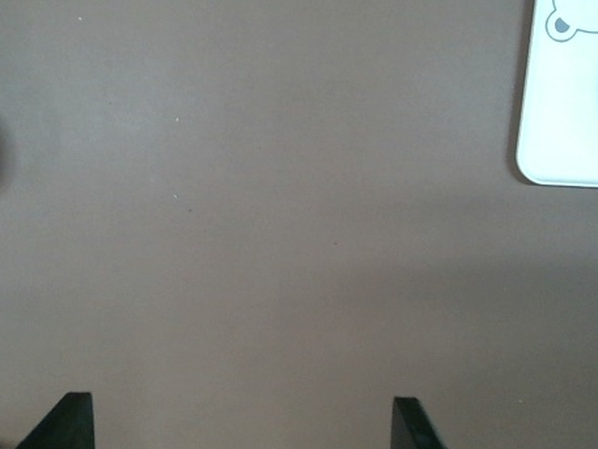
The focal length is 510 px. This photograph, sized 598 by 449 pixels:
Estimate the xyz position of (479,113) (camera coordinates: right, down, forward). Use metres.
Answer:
(0.201, -0.124, 0.575)

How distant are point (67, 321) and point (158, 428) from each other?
17.3 centimetres

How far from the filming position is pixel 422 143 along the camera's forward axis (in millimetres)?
577

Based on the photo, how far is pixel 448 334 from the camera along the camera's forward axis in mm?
608

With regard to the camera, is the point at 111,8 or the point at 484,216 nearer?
the point at 111,8

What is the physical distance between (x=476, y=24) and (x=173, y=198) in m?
0.386

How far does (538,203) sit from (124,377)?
0.528 meters

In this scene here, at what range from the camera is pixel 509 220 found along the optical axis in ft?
1.945

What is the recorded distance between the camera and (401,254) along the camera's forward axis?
1.947 feet

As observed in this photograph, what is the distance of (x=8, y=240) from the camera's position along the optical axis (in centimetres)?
57.3

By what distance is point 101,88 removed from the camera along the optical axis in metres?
0.554

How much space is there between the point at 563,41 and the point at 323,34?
10.30 inches

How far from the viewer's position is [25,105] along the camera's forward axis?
55.3 cm

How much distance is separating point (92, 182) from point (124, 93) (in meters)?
0.107

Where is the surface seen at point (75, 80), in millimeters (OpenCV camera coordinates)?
(-248, -160, 551)

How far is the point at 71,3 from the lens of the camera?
54.0 cm

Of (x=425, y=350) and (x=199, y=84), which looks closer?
(x=199, y=84)

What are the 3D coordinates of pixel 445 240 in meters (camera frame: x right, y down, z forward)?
(0.169, 0.018, 0.593)

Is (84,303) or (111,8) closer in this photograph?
(111,8)

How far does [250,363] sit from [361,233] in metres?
0.204

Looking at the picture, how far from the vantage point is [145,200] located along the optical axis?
0.573 m
